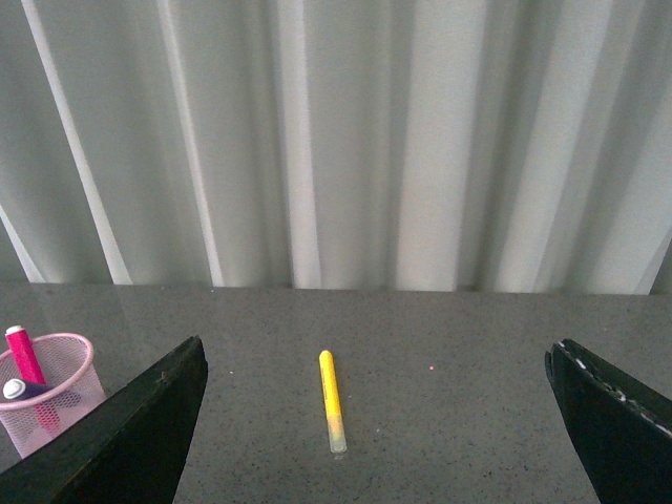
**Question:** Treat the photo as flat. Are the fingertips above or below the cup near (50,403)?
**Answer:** In the photo, the fingertips are above the cup near (50,403).

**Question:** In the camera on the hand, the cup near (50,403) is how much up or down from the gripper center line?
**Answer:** Jog 8.5 inches down.

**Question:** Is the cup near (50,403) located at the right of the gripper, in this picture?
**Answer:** No

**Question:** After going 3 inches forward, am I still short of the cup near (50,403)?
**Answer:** Yes

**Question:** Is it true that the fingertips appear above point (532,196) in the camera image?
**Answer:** No.

